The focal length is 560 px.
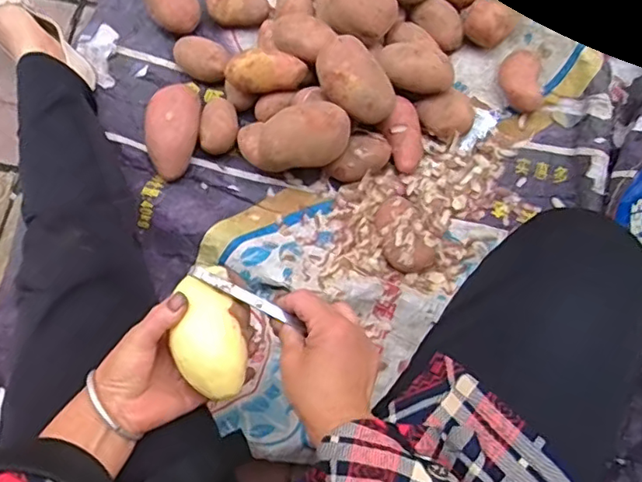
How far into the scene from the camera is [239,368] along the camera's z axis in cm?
46.1

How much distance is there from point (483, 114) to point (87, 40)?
2.043 feet

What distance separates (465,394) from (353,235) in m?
0.406

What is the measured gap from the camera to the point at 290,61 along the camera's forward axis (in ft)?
2.595

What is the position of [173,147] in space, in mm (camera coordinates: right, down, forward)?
(-213, -135, 814)

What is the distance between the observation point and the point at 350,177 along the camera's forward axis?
0.806 metres

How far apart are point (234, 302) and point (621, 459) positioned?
0.558 metres

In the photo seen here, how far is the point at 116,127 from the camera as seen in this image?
2.871ft

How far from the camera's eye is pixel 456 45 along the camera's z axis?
84.9 cm

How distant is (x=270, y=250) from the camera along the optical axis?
0.798 metres

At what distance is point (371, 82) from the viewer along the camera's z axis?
0.746 m

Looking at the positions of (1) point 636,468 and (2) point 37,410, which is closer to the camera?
(2) point 37,410

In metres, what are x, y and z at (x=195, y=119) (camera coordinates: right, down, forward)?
(-0.182, -0.177, 0.819)

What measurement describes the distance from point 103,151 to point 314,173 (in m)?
0.294

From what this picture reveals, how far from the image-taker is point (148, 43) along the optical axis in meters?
0.891

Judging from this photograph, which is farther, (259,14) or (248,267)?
(259,14)

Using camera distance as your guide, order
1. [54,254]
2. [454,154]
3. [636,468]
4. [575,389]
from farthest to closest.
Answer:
[454,154]
[636,468]
[54,254]
[575,389]

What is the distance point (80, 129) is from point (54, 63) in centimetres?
12.2

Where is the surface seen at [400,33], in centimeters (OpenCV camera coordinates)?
(11.8, -30.8, 83.5)

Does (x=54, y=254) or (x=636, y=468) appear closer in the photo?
(x=54, y=254)

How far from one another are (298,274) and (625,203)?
1.426ft

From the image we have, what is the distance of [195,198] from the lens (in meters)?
0.826

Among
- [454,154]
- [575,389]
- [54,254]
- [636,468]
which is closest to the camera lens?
[575,389]
